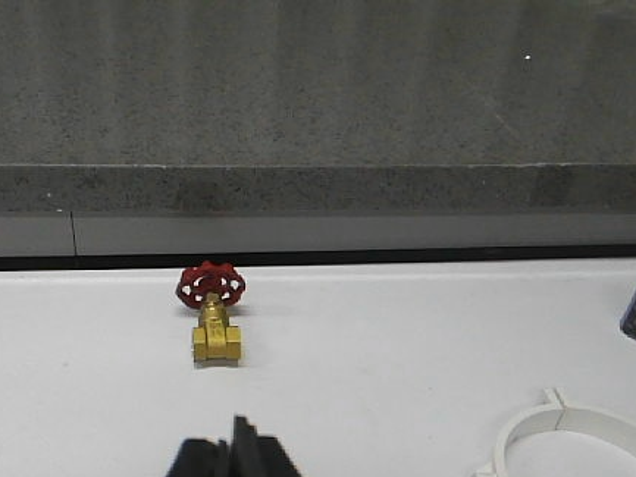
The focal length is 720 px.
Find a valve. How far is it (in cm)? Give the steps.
Pixel: (212, 286)
Edge pixels: (210, 263), (210, 358)
Size in pixels = 358 - 263 = 95 px
Real size ~ 7.1 cm
Distance from the camera = focal length * real size / size in pixels = 720 * 7.1 / 95 = 53.8 cm
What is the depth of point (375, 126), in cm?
60.4
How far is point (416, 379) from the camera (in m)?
0.51
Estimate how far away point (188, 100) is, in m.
0.64
